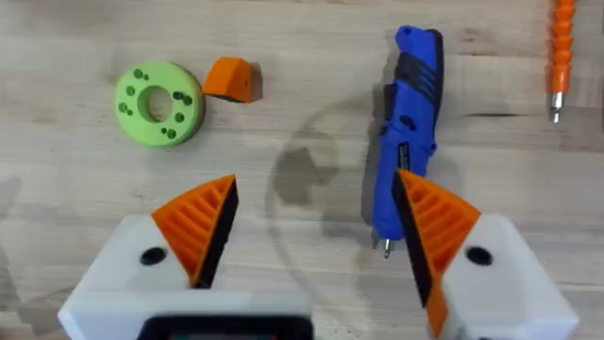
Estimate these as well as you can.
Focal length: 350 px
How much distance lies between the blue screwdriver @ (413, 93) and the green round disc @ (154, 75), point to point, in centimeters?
About 25.5 cm apart.

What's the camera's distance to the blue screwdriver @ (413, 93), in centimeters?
Close to 31.7 cm.

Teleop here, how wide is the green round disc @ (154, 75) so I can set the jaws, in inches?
Around 3.6 in, I'd say.

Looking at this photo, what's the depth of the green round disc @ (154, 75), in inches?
Somewhere near 13.7 in.

